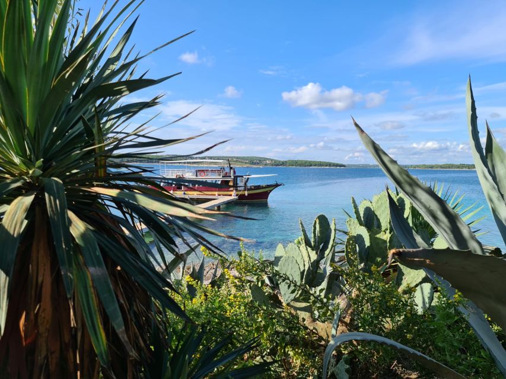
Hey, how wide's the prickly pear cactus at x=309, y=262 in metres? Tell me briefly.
Around 0.85 m, I'd say.
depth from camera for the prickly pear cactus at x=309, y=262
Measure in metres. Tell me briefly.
It's roughly 4.13 m from the lens.
